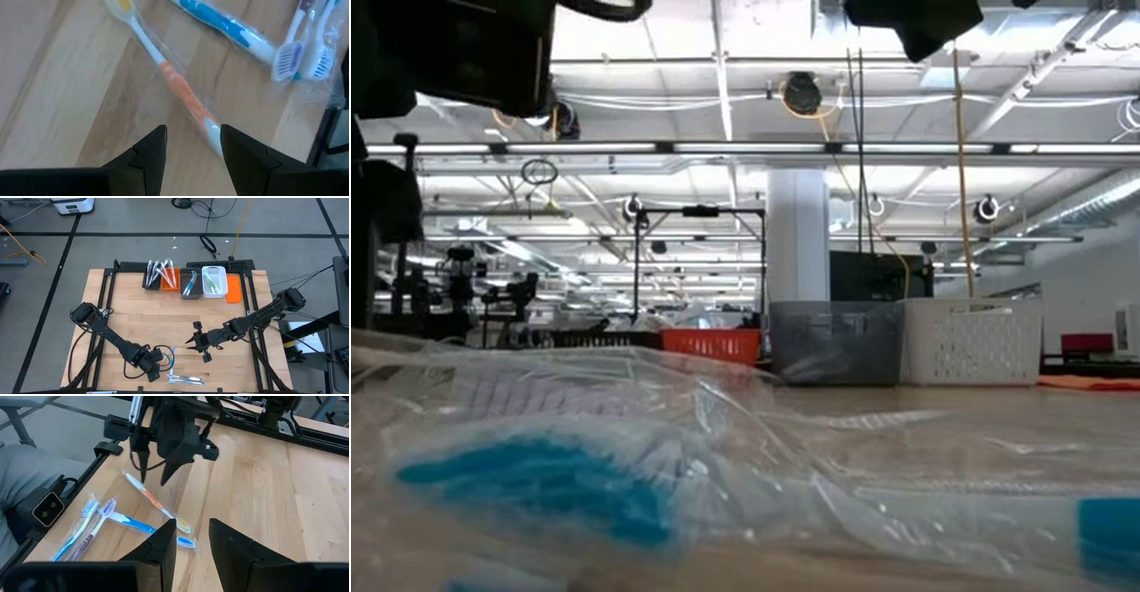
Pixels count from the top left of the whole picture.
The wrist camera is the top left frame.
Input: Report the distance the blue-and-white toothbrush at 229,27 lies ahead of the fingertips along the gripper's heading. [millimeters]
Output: 47 mm ahead.
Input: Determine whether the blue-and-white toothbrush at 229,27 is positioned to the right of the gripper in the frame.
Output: yes
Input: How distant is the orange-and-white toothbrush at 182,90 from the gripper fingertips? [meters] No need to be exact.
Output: Looks like 0.04 m.
